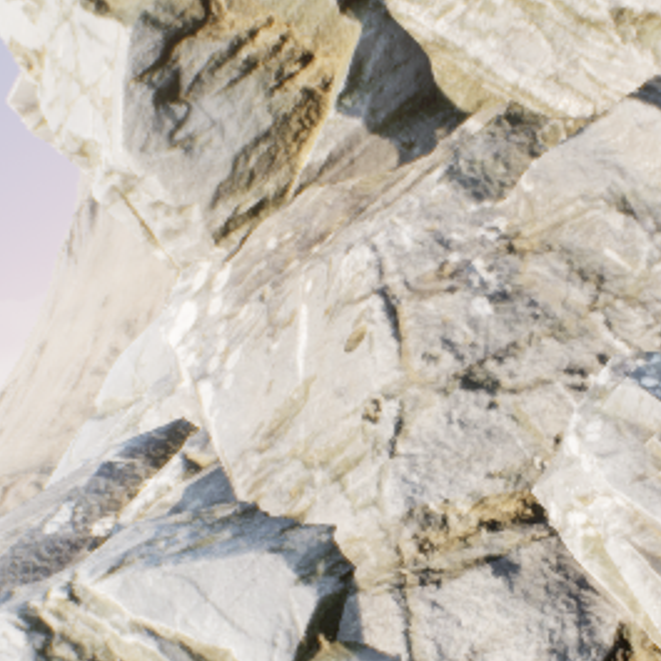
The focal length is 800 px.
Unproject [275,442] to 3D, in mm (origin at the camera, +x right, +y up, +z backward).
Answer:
(-790, -1783, -12496)

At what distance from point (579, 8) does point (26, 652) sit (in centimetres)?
1205

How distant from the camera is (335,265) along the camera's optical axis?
45.0 feet

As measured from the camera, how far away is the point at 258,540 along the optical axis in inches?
422

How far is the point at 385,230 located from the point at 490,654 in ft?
23.7

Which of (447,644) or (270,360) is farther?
(270,360)

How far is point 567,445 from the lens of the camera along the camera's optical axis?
26.8 feet

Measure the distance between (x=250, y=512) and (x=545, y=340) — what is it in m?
4.97

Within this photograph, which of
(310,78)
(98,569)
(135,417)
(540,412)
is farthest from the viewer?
(135,417)

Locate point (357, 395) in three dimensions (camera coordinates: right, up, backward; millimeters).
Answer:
(436, -980, -11605)

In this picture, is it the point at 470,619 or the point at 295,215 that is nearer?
the point at 470,619

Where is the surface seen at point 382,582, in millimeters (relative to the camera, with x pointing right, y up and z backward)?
(648, -3137, -9594)

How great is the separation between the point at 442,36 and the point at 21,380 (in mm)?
48032

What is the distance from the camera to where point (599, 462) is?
7.75 meters

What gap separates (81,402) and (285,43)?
2962 cm

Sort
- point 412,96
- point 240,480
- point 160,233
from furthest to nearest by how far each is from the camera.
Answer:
1. point 160,233
2. point 412,96
3. point 240,480

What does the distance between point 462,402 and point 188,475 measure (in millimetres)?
5426

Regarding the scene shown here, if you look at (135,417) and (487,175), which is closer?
(487,175)

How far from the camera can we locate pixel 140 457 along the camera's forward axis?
593 inches

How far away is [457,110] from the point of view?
1516 cm

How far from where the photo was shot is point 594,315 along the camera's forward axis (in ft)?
34.9

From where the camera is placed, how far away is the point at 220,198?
54.0 ft

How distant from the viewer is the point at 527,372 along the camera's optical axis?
34.3 feet
